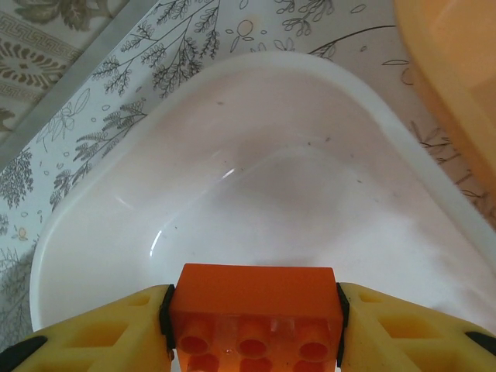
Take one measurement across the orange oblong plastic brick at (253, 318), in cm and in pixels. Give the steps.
Actual span: about 4.5 cm
Edge pixels: (171, 318), (342, 318)
Span in the image = 342 - 171 = 171 px
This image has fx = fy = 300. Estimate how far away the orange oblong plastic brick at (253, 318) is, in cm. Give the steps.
Distance from the camera = focal length * actual span / span in the image = 300 * 4.5 / 171 = 7.9 cm
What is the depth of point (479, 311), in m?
0.116
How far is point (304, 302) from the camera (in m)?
0.081
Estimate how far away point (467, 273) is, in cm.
11.7
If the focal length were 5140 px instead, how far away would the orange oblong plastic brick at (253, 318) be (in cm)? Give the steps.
Distance from the camera = focal length * actual span / span in the image = 5140 * 4.5 / 171 = 135.3 cm
